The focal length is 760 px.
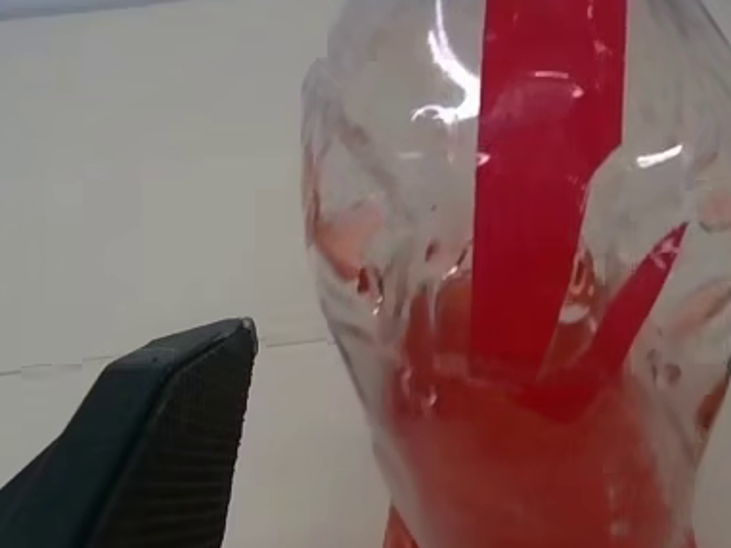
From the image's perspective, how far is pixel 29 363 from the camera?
26.2cm

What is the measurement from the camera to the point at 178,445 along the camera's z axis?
77mm

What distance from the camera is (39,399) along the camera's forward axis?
246mm

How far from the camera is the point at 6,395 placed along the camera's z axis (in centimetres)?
25.1

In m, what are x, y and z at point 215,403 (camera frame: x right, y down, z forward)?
(-0.017, 0.015, 0.089)

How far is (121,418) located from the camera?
0.235ft

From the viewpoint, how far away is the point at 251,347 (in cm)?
10.6

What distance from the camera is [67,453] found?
0.223ft

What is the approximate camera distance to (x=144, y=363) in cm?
8.1

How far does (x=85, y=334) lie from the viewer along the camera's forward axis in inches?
10.56
